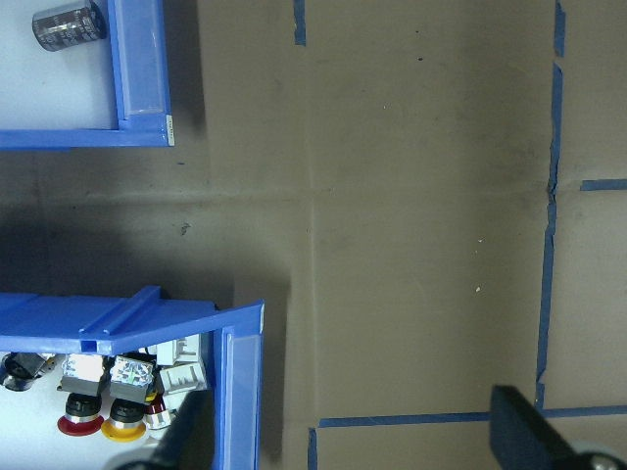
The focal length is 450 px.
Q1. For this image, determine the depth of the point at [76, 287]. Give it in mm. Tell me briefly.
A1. Looks like 440 mm.

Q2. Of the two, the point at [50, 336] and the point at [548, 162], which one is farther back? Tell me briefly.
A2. The point at [548, 162] is deeper.

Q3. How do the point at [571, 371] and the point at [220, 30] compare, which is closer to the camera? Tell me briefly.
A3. It's the point at [220, 30].

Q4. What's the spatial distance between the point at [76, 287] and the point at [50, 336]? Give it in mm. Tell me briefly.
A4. Around 116 mm.

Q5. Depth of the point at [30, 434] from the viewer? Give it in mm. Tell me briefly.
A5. 460 mm from the camera.

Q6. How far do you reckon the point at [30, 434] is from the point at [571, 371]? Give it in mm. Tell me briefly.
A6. 560 mm or so.

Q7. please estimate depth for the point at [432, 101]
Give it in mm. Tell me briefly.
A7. Around 420 mm.

